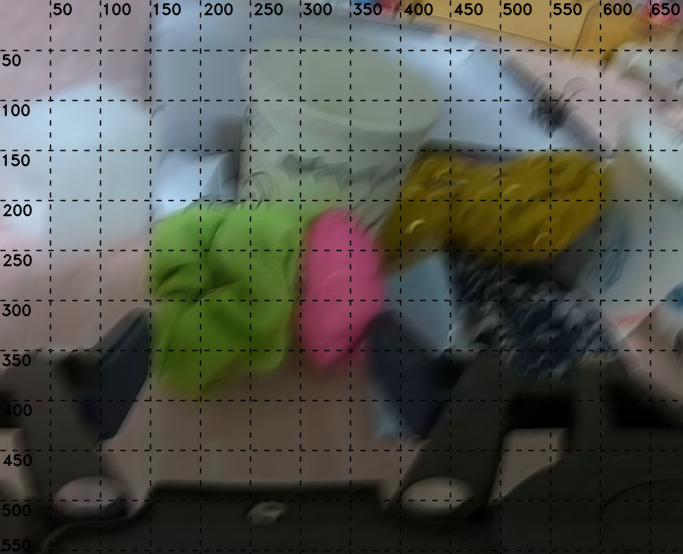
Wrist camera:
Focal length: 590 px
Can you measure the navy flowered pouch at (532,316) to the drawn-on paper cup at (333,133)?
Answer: around 108 mm
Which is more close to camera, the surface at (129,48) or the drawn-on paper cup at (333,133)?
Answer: the drawn-on paper cup at (333,133)
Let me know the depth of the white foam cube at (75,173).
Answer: around 189 mm
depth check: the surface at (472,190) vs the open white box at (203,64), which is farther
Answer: the open white box at (203,64)
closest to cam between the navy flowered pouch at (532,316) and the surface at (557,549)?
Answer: the surface at (557,549)
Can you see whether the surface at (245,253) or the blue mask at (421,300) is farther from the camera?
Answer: the blue mask at (421,300)
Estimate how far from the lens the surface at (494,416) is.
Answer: around 84 mm
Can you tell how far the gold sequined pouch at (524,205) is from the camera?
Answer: around 219 mm
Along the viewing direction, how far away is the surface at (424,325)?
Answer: around 222 mm
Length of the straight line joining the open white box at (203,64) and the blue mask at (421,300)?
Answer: around 254 mm
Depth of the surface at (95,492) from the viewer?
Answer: around 62 mm
